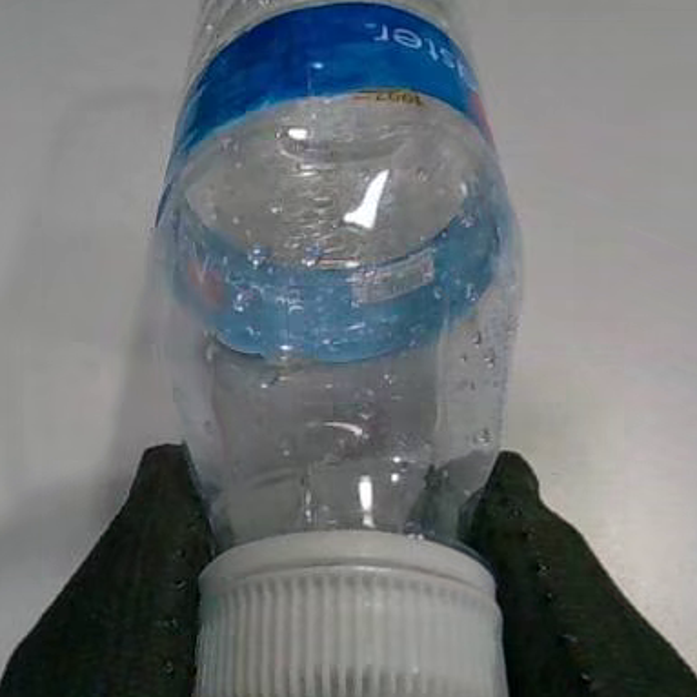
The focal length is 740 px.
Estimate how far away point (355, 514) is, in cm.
7.4
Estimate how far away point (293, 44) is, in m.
0.093
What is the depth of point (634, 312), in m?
0.136
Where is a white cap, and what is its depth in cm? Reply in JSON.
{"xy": [346, 659], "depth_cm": 6.3}
